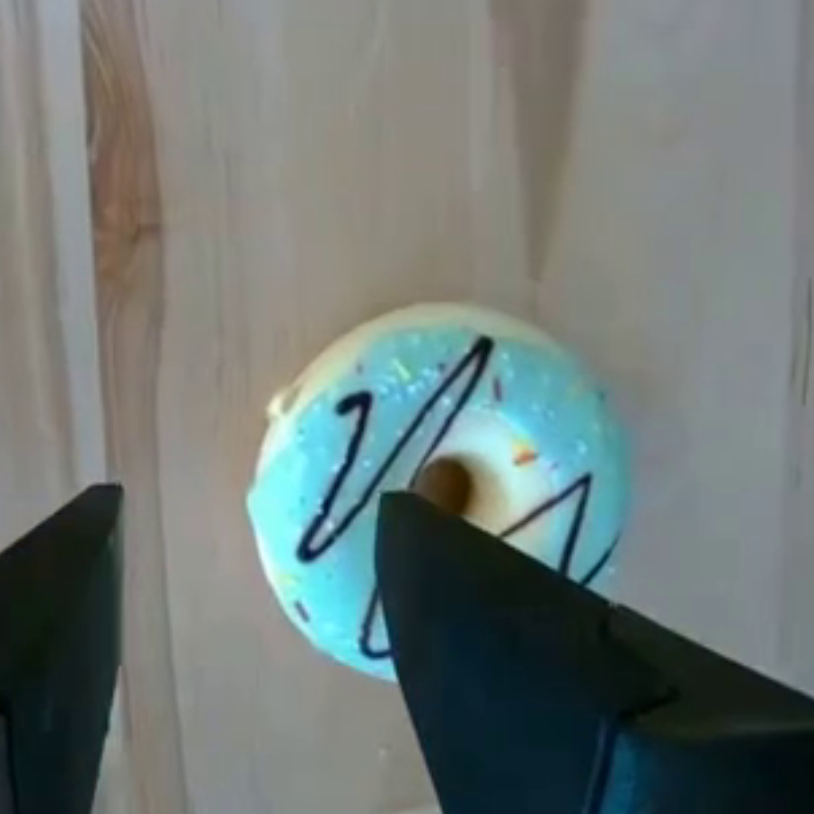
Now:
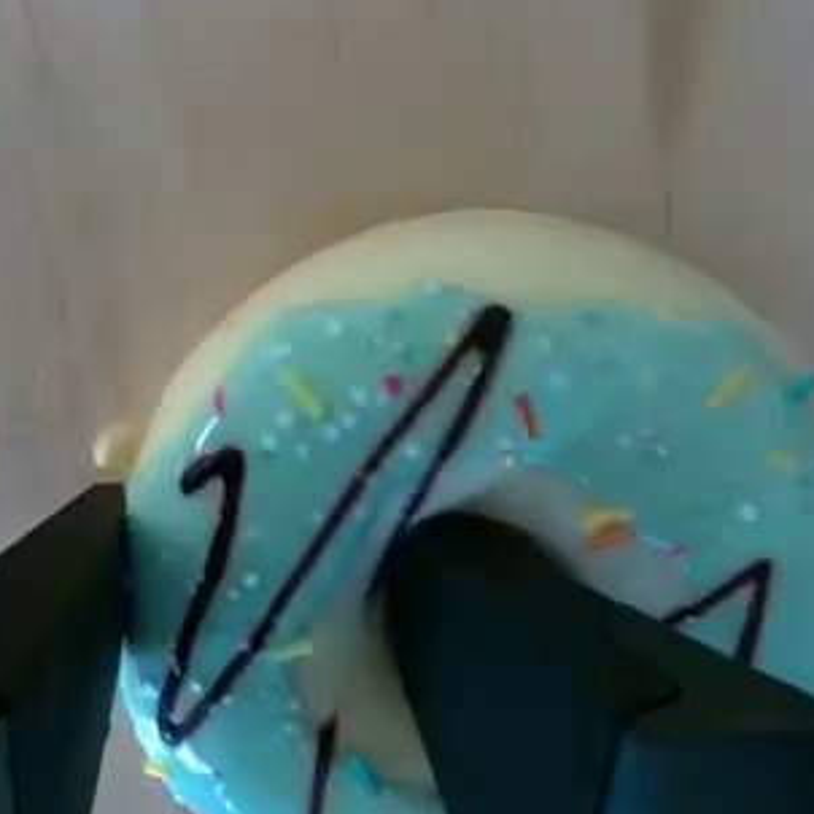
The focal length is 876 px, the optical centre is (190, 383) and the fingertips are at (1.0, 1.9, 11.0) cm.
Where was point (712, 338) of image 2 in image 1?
[569, 366]
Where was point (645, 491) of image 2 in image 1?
[543, 434]
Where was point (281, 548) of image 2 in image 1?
[381, 448]
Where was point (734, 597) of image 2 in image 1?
[575, 492]
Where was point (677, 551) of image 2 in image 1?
[554, 467]
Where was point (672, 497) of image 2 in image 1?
[553, 438]
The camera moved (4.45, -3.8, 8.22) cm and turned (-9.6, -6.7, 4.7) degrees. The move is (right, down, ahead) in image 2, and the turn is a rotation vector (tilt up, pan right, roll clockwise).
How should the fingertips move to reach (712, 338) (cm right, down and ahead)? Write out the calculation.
Same point in image 1: (569, 366)
Lens distortion: small
With the camera's turn undone = (569, 366) rotated by (9.6, 6.7, -4.7) degrees = (698, 173)
Parallax in y = 173 - 338 = -165 px
Pixels from centre = 173 - 383 = -210 px
Depth = (focal length × move down - pixels from centre × move ahead) / parallax = (876 × (-3.8) - (-210) × 8.22) / (-165) = (-3328.8 - (-1726.2)) / (-165) = -1602.6 / (-165) = 9.7 cm
Right of the camera = (x - centre x) × depth / focal length = (712 - 190) × 9.7 / 876 = 5.8 cm
Down from the camera = (y - centre y) × depth / focal length = (338 - 383) × 9.7 / 876 = -0.5 cm
From the fingertips = (right, down, depth) - fingertips = (5.8, -0.5, 9.7) - (1.0, 1.9, 11.0) = (4.8, -2.4, -1.3) cm
Would closing now pinch that exact spot? no
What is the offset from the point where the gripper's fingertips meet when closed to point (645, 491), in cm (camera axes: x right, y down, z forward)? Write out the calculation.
Same point in image 1: (543, 434)
Lens distortion: small
With the camera's turn undone = (543, 434) rotated by (9.6, 6.7, -4.7) degrees = (669, 250)
Parallax in y = 250 - 491 = -241 px
Pixels from centre = 250 - 383 = -133 px
Depth = (focal length × move down - pixels from centre × move ahead) / parallax = (876 × (-3.8) - (-133) × 8.22) / (-241) = (-3328.8 - (-1093.26)) / (-241) = -2235.54 / (-241) = 9.3 cm
Right of the camera = (x - centre x) × depth / focal length = (645 - 190) × 9.3 / 876 = 4.8 cm
Down from the camera = (y - centre y) × depth / focal length = (491 - 383) × 9.3 / 876 = 1.1 cm
From the fingertips = (right, down, depth) - fingertips = (4.8, 1.1, 9.3) - (1.0, 1.9, 11.0) = (3.8, -0.8, -1.7) cm
Would closing now pinch that exact spot? maybe
